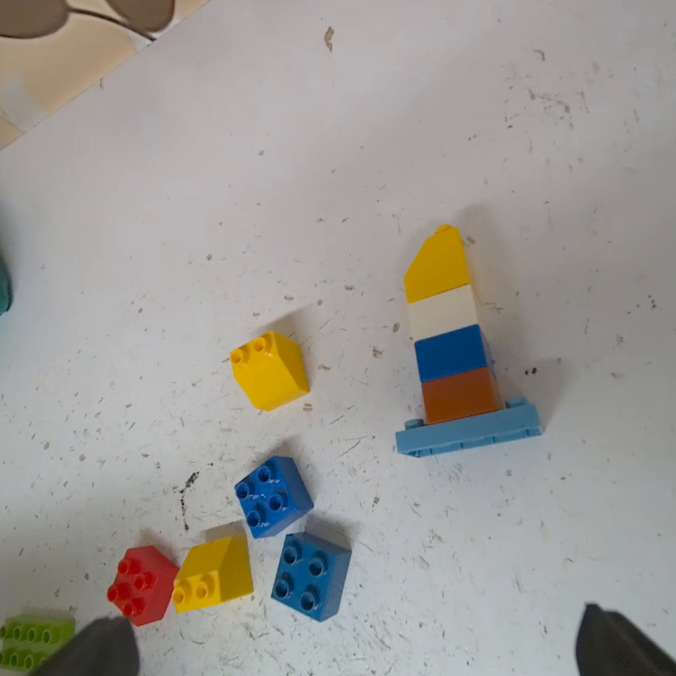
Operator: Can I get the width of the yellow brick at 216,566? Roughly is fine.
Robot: 4 centimetres
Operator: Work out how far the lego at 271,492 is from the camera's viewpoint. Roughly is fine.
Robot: 26 centimetres
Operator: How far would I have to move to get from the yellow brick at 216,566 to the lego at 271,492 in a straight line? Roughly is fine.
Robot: 5 centimetres
